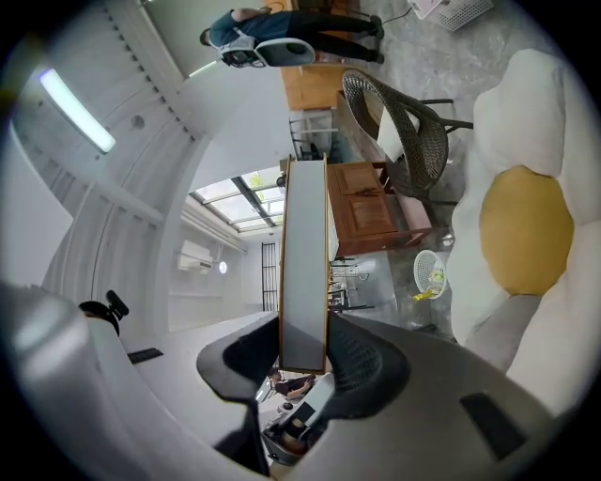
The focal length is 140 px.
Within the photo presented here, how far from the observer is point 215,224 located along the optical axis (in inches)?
210.97

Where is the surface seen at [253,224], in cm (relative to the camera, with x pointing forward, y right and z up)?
(667.3, -252.9, 97.7)

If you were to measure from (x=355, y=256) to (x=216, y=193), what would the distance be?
16.027ft

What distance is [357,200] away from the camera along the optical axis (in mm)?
828

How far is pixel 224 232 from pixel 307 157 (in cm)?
531.1

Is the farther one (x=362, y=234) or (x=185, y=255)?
(x=185, y=255)

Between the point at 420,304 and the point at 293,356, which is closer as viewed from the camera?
the point at 293,356

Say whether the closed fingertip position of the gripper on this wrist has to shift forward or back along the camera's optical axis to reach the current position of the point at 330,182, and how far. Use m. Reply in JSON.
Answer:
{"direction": "forward", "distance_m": 0.791}

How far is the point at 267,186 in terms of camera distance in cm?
435.8

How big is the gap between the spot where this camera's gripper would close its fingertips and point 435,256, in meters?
0.88

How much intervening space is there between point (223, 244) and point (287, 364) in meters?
7.84

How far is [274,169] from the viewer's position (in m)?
3.69

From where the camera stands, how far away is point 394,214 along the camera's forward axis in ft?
3.92

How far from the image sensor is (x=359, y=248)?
919 mm

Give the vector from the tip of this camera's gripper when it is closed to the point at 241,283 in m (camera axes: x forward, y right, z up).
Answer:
(6.725, -3.237, -1.926)

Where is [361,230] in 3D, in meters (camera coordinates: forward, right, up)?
(0.767, 0.319, 0.081)

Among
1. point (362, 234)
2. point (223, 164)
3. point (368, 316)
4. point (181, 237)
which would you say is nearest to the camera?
point (362, 234)

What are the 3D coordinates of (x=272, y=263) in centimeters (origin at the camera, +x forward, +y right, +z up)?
(714.8, -163.9, -95.9)

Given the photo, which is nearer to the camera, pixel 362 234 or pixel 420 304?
pixel 362 234

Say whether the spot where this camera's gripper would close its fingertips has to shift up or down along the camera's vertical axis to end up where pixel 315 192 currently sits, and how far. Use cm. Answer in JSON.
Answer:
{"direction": "up", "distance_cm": 9.4}

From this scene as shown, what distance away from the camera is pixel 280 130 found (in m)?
2.35

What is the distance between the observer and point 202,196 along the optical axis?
14.362ft

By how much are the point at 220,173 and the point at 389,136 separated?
4077mm

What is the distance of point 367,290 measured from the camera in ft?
5.69

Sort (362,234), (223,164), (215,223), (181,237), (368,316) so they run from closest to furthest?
(362,234)
(368,316)
(223,164)
(181,237)
(215,223)

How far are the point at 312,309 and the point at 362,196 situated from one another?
0.89 metres

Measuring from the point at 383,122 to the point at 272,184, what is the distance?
429.3 centimetres
